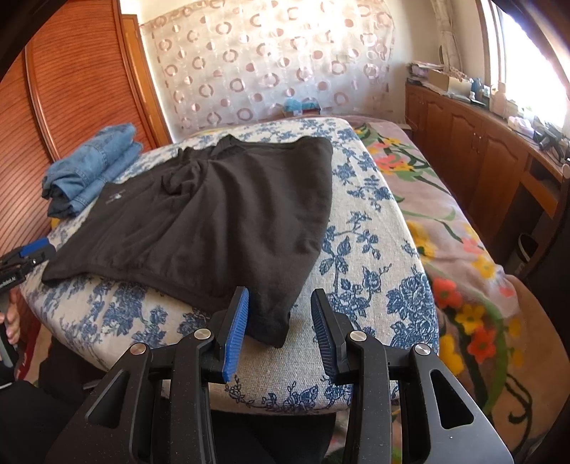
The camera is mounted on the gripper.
Where along the depth axis is the surface at (x=172, y=258), counting from the camera, in cm? A rough figure will do.
17
More than 5 centimeters between the camera and the surface at (x=292, y=364)?
Yes.
the depth at the surface at (x=422, y=190), in cm? A rough figure will do.
62
